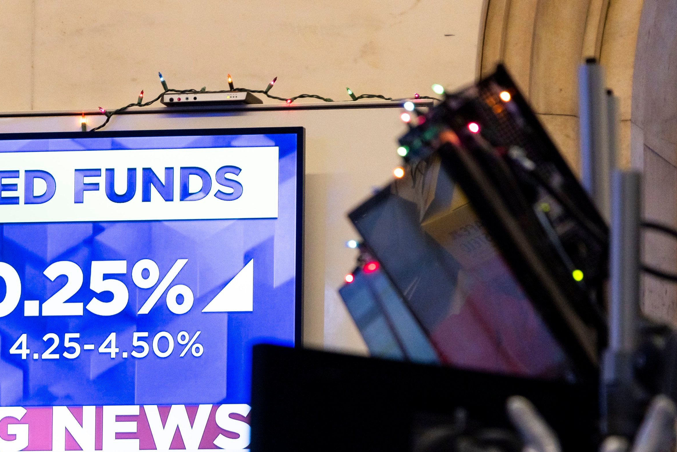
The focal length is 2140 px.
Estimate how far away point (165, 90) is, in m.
4.87
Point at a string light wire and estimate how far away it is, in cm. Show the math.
Pixel: (239, 90)
Edges: (100, 109), (392, 99)
Size in the image = sqrt((392 - 100)^2 + (109 - 99)^2) = 292 px
True size ≈ 66.6 cm
Distance = focal length * true size / size in the image = 2140 * 66.6 / 292 = 488.1 cm
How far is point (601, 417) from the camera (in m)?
2.13
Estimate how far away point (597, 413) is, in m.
2.13
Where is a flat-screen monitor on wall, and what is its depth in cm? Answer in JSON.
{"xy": [88, 294], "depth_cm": 477.2}
